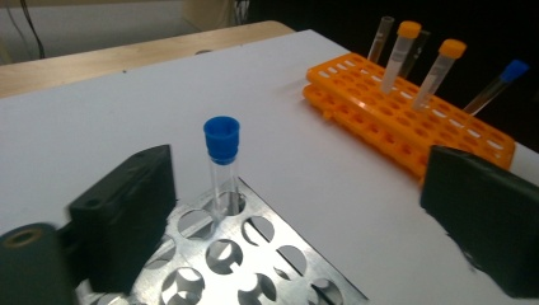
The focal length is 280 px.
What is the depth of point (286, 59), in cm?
46.9
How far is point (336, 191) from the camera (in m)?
0.284
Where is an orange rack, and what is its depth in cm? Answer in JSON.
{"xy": [376, 116], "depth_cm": 31.0}
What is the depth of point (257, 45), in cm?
48.6
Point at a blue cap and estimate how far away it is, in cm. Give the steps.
Pixel: (221, 126)
Edge pixels: (221, 116), (221, 164)
Apparent span = 164 - 116 = 48 px
Actual span ≈ 2.3 cm
Depth = focal length * actual span / apparent span = 280 * 2.3 / 48 = 13.4 cm
